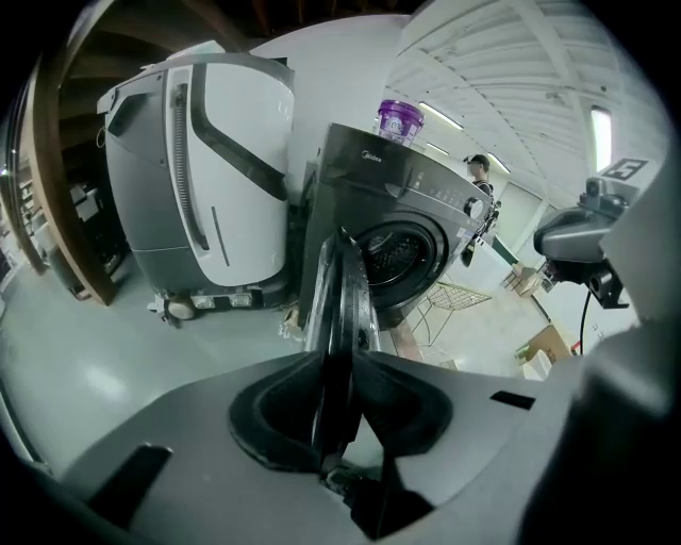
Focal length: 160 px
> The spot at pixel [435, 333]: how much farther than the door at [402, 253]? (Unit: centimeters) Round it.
approximately 69 cm
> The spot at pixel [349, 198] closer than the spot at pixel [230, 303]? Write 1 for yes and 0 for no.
1
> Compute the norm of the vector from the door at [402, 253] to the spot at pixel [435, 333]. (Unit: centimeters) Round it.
approximately 114 cm
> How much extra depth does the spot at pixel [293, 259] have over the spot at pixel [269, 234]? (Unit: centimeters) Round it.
approximately 29 cm
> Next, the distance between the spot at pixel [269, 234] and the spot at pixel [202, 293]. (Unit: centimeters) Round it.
approximately 44 cm
